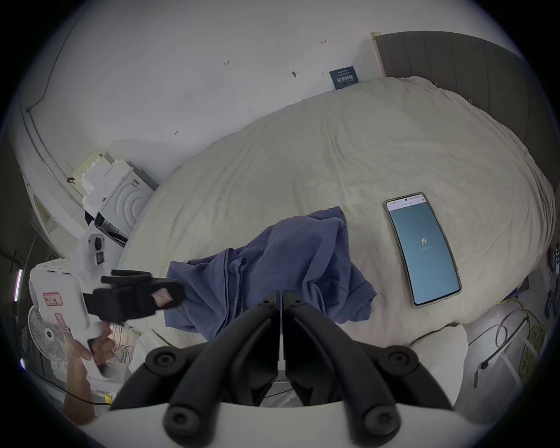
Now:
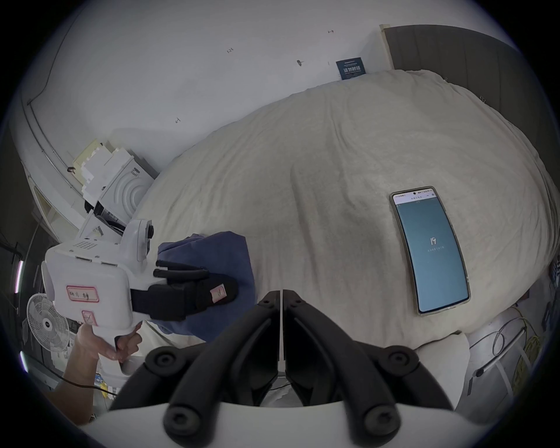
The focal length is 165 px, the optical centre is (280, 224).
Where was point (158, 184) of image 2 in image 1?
[158, 196]
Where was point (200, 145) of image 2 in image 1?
[200, 157]
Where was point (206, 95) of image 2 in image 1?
[204, 107]
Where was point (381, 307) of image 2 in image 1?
[380, 302]
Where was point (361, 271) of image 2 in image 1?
[360, 272]
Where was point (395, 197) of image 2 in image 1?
[389, 204]
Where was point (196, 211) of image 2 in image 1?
[202, 222]
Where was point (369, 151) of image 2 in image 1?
[364, 162]
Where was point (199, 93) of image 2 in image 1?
[197, 106]
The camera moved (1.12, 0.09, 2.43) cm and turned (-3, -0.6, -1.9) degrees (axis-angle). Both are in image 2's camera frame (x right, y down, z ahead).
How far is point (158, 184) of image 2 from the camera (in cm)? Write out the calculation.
Match in image 1: (158, 196)
Lens distortion: too large to triangulate
Depth by eye ≈ 93.0 cm
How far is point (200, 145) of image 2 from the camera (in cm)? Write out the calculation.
Match in image 1: (200, 157)
Lens distortion: too large to triangulate
Depth by eye ≈ 92.6 cm
